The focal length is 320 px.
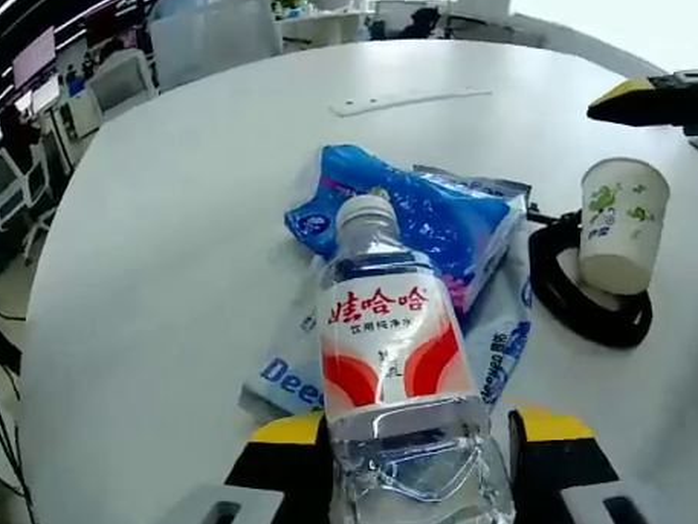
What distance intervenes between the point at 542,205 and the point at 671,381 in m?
0.184

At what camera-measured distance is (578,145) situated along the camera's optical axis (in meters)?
0.336

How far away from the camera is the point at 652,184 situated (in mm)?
138

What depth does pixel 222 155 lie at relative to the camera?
1.132 feet

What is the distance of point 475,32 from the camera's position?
2046 mm

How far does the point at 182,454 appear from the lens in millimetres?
133

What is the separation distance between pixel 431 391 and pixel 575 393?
0.111 m

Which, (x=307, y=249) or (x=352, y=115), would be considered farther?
(x=352, y=115)

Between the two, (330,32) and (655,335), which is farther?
(330,32)

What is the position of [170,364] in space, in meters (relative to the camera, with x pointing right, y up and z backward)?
(-0.113, -0.059, -0.170)

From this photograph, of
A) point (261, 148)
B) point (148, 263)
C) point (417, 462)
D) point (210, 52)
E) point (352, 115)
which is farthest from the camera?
point (210, 52)

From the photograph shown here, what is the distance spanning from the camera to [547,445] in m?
0.065

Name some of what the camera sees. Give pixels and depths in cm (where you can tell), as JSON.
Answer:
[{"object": "white table", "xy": [153, 269], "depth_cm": 22.6}, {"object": "white strip", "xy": [403, 100], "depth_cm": 42.6}, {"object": "black cable coil", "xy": [579, 312]}, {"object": "clear water bottle", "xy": [400, 361]}, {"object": "paper cup", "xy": [620, 222], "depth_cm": 14.3}]

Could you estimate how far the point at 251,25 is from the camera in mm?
883

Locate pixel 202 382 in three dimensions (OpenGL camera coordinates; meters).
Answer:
(-0.086, -0.066, -0.162)

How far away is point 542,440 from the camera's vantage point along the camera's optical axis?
6.7 cm

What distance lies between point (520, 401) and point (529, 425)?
0.073 metres

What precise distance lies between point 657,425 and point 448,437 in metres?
0.157
